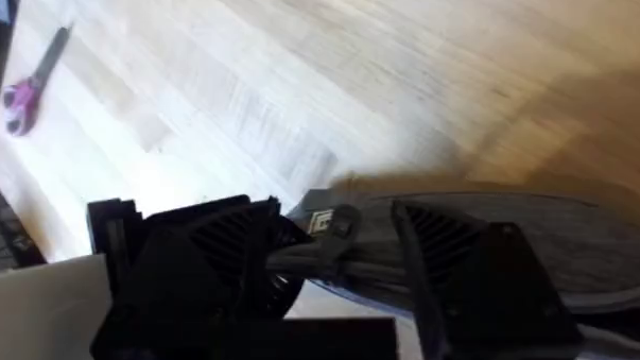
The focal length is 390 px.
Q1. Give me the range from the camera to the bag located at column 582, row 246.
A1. 0.205 m

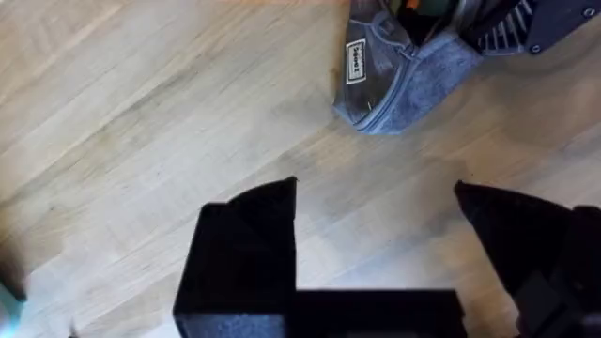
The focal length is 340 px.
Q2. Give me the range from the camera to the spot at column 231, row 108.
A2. 0.369 m

